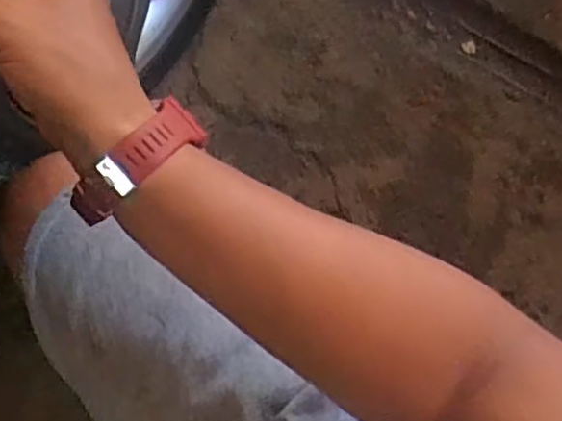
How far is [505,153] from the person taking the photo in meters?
0.872

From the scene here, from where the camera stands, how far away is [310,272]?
0.324 metres

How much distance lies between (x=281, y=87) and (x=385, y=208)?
8.13 inches

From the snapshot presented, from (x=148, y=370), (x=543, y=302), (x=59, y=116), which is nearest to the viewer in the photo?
(x=59, y=116)

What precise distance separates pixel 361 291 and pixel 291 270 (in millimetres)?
36

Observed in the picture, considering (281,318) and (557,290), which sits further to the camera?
(557,290)

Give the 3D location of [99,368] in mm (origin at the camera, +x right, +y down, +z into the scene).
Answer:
(-143, 124, 531)

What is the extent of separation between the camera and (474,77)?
0.882m

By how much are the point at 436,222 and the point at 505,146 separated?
0.443 ft

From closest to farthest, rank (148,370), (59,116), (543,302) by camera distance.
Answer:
(59,116) → (148,370) → (543,302)

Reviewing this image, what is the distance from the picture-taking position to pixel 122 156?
0.319 m

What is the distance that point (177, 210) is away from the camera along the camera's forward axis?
325mm

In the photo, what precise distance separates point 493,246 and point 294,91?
32.1 cm

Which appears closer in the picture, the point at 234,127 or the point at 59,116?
the point at 59,116

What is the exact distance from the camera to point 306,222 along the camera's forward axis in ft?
1.105

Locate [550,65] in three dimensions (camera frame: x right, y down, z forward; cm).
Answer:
(35.9, -19.3, 89.3)

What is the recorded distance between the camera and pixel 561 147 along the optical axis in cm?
87.5

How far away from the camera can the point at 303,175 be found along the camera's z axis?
85.6cm

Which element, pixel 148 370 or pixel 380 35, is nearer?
pixel 148 370

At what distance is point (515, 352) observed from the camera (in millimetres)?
323

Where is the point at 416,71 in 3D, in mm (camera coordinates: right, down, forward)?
(179, -185, 886)

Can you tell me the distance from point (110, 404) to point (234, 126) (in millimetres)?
425

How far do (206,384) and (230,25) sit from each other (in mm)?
535
